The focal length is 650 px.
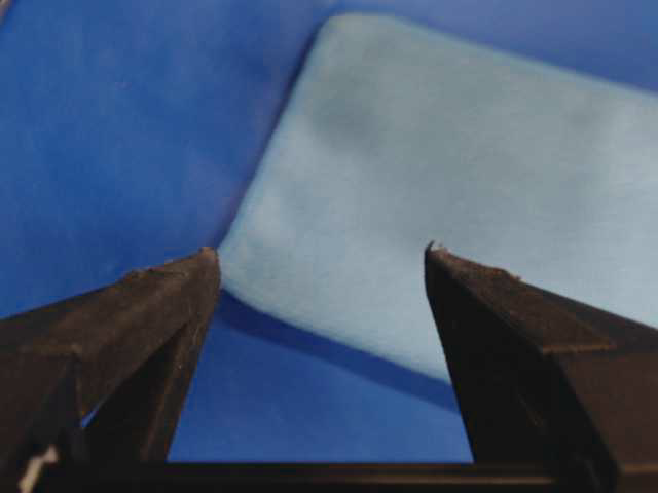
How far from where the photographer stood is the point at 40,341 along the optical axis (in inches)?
3.85

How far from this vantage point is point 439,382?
0.723 feet

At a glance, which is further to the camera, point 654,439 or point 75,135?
point 75,135

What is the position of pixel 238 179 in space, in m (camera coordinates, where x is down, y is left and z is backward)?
(-0.024, 0.030, -0.251)

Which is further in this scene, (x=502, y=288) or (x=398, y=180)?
(x=398, y=180)

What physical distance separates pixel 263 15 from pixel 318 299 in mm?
133

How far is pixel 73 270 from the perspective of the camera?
0.235 metres

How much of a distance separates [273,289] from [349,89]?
92 mm

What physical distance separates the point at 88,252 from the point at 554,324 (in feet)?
0.591

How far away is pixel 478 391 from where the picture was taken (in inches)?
5.19

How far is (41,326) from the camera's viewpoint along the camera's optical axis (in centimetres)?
10.5

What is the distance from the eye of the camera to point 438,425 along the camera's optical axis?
0.706 feet

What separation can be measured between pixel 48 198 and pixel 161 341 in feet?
0.481

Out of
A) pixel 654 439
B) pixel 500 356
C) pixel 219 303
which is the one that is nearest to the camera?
pixel 654 439

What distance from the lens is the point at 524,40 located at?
27.6 centimetres

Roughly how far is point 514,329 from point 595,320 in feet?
0.045

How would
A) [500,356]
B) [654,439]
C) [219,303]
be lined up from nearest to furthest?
[654,439] → [500,356] → [219,303]

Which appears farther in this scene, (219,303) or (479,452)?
(219,303)

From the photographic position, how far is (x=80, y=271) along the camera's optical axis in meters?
0.235

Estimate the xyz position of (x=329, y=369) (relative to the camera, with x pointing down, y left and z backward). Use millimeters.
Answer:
(43, -4, -223)

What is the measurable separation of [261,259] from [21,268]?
0.086 m

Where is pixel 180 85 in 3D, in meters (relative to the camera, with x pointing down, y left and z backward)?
(-0.065, 0.056, -0.270)

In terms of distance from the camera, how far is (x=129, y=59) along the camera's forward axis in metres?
0.276
